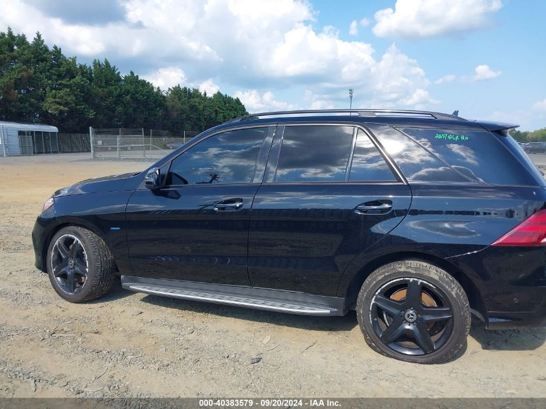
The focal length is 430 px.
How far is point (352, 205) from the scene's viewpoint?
3217 mm

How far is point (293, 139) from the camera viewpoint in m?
3.63

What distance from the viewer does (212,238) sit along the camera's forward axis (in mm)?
3607

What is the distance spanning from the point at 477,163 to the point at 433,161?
1.02ft

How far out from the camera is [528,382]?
9.62 feet

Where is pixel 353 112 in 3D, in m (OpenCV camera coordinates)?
(0.70, -0.80, 3.71)

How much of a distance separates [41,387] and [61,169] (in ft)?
67.4

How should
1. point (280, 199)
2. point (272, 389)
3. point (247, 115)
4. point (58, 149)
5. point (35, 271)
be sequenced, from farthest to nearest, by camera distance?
point (58, 149) → point (35, 271) → point (247, 115) → point (280, 199) → point (272, 389)

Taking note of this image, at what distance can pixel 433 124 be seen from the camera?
10.9ft

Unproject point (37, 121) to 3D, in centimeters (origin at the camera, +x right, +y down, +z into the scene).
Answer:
(-2569, -904, 4659)

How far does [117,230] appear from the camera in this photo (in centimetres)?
397

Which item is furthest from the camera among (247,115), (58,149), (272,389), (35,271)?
(58,149)

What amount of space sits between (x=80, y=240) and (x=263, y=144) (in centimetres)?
200

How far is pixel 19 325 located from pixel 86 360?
0.97 meters

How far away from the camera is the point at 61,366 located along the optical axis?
3104 mm

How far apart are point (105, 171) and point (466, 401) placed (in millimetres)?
19776

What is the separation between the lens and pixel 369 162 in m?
3.35

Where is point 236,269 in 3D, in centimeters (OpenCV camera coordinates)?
(-31, 54, 358)

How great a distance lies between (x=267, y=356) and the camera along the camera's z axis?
3279mm

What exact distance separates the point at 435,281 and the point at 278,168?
1.51m

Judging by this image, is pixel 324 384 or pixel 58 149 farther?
pixel 58 149

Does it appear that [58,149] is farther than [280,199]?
Yes
